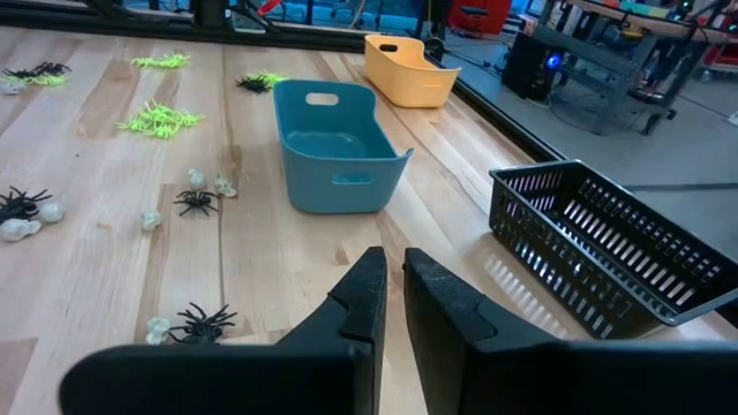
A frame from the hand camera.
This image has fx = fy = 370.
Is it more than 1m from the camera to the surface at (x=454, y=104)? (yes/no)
No.
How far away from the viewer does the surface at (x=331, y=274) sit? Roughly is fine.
0.30m.
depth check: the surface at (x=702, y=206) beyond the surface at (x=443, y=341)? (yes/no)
Yes.
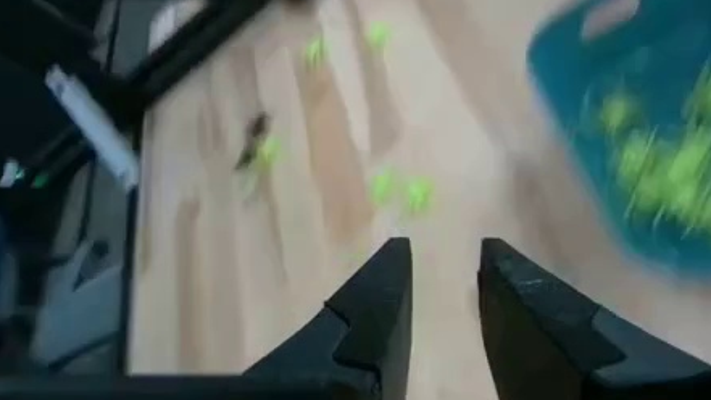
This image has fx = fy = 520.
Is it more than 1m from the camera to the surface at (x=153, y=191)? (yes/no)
No.
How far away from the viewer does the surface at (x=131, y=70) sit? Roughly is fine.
0.70m.
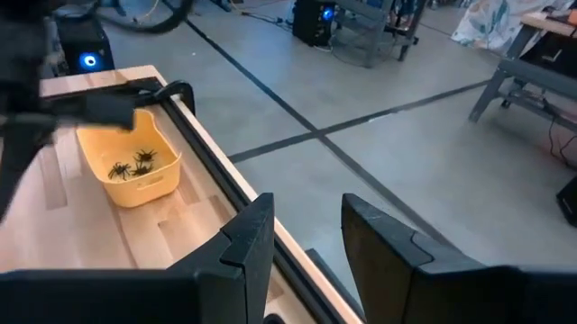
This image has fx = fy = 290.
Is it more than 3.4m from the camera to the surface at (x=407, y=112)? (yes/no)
No.
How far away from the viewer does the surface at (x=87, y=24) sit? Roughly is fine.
1.76m.
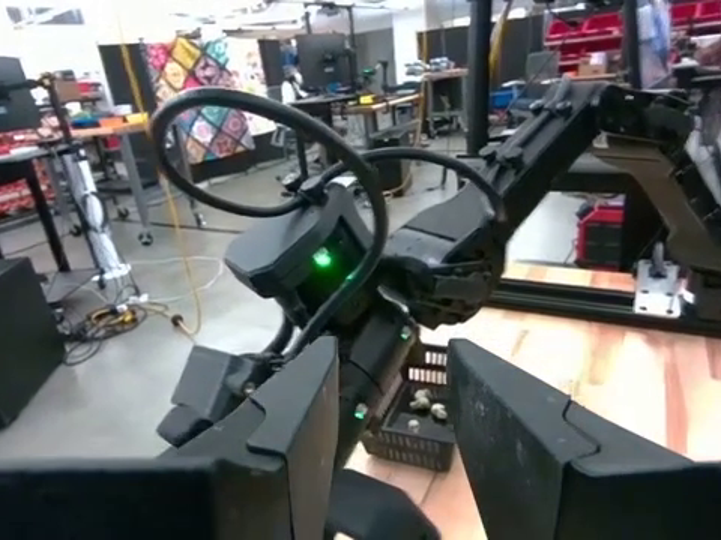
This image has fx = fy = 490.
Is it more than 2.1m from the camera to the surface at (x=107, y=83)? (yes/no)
Yes.
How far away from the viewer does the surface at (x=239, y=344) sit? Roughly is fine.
2.42m.
